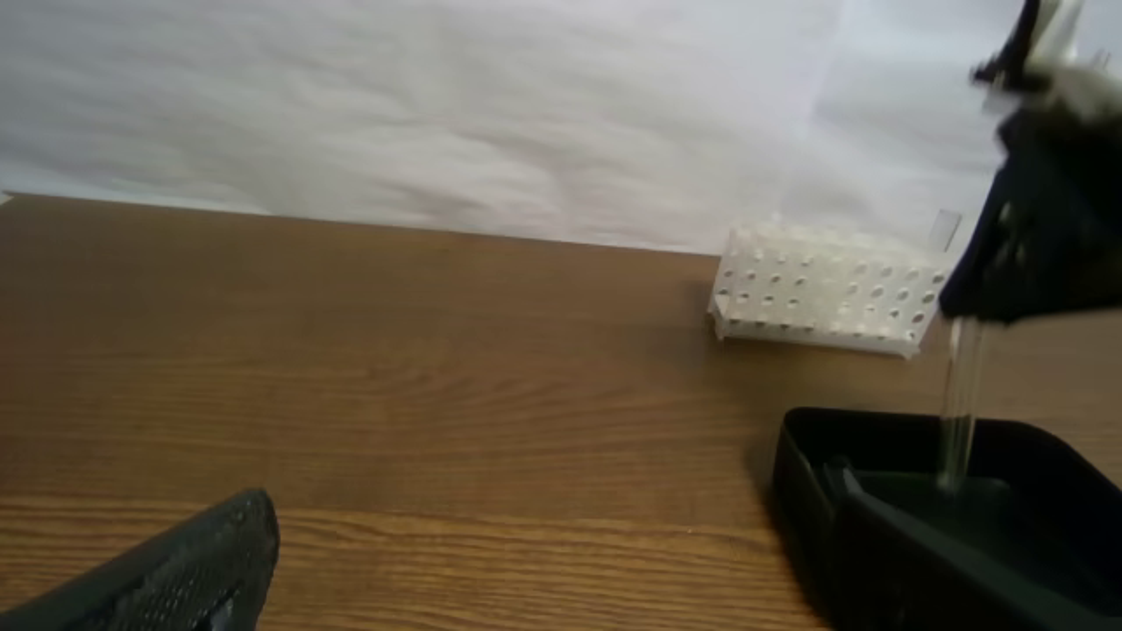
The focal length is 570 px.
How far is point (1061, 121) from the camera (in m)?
0.214
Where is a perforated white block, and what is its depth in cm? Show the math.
Position in the image: (816, 286)
Edge pixels: (825, 344), (837, 231)
Size in the image = sqrt((837 - 825)^2 + (344 - 231)^2) = 114 px
Real size ≈ 9.7 cm
Distance = focal length * real size / size in the image = 570 * 9.7 / 114 = 48.5 cm
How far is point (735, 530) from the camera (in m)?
0.314
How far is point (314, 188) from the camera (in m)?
0.599
